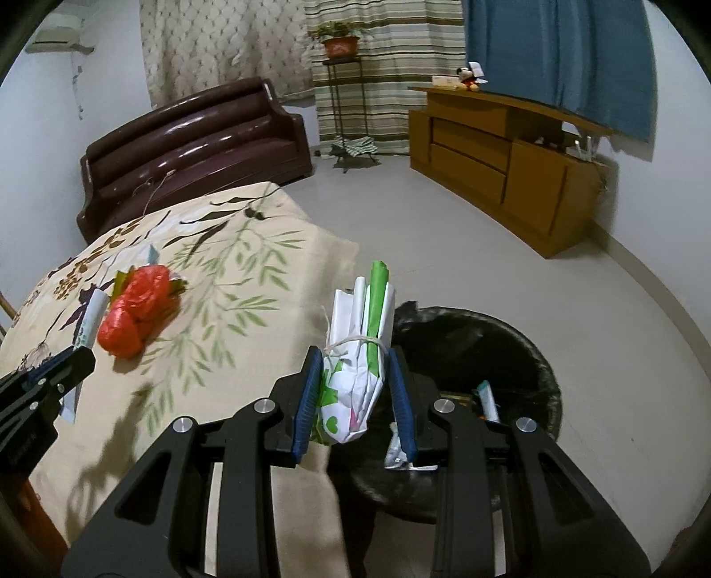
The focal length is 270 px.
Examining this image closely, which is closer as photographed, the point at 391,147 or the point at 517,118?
the point at 517,118

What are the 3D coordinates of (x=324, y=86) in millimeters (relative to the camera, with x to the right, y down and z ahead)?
(-284, -1796, 1973)

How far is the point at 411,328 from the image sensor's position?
0.324 metres

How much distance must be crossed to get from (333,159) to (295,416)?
102.59 inches

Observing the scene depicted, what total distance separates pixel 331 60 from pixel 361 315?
7.461 feet

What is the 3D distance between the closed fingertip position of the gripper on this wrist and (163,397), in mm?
147

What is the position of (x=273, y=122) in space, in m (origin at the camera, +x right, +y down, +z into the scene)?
(-0.710, -1.409, 1.975)

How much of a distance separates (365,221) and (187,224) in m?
1.154

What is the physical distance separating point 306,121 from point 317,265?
2612 mm

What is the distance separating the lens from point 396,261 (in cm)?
118.2

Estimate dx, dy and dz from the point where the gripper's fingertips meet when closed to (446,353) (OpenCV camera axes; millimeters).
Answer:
(113, 47, 196)

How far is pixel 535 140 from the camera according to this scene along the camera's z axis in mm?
977

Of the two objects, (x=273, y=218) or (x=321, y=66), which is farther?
(x=321, y=66)

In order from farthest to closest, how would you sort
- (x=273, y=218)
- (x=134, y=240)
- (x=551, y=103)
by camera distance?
(x=551, y=103) > (x=134, y=240) > (x=273, y=218)

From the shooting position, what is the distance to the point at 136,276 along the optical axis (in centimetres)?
18.8

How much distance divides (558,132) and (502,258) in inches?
31.68

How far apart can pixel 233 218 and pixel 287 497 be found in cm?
35.4

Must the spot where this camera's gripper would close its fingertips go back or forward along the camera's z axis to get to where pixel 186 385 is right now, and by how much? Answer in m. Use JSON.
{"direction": "forward", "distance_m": 0.028}

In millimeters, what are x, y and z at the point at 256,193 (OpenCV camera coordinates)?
(-177, -167, 447)

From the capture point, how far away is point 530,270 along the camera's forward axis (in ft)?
3.441

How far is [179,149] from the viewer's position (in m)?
1.729

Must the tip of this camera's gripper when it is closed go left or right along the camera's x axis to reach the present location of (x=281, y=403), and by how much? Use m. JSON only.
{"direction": "left", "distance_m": 0.025}

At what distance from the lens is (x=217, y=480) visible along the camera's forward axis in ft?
0.315

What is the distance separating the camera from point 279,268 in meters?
0.237

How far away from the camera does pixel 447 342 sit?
324mm

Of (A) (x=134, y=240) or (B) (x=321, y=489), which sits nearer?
(B) (x=321, y=489)

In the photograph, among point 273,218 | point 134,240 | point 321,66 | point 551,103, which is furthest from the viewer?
point 321,66
